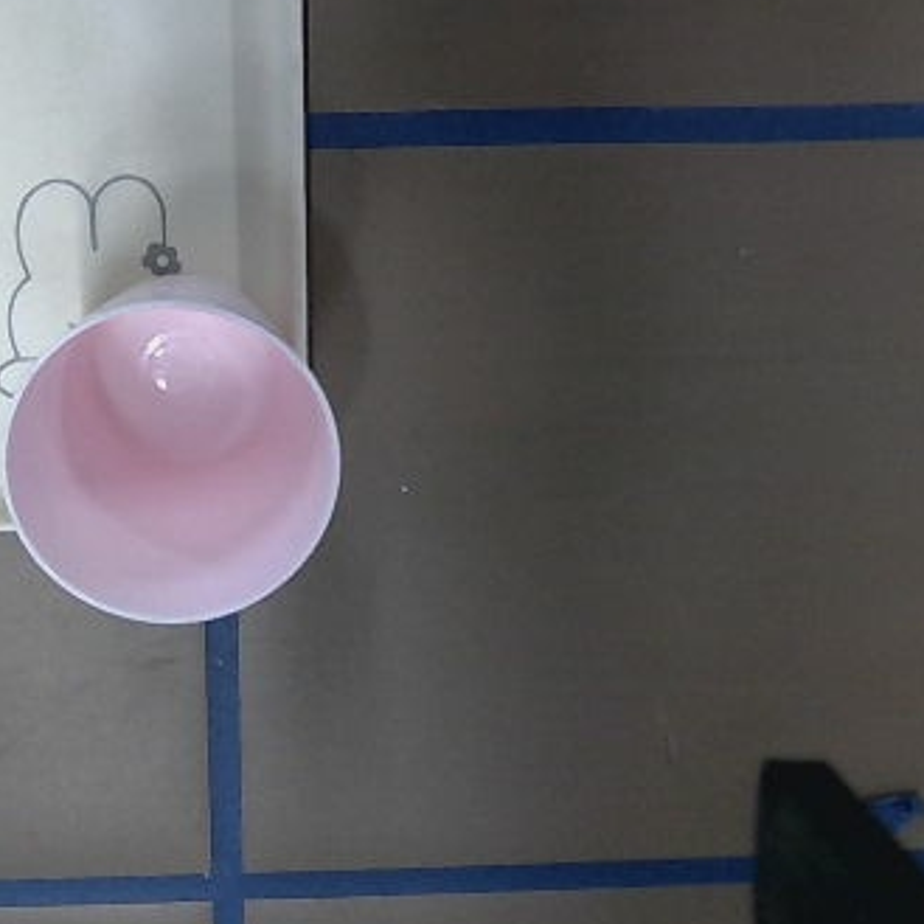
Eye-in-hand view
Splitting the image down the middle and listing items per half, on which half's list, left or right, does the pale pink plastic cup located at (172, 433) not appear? right
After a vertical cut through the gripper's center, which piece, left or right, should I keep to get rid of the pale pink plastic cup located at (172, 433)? right
